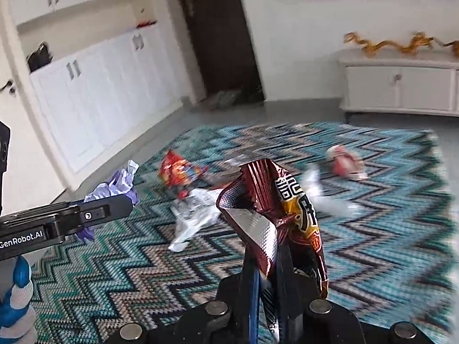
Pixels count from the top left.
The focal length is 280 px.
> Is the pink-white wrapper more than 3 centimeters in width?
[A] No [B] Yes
B
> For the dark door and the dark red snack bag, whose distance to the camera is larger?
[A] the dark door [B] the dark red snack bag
A
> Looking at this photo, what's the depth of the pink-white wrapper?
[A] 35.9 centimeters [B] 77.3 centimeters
A
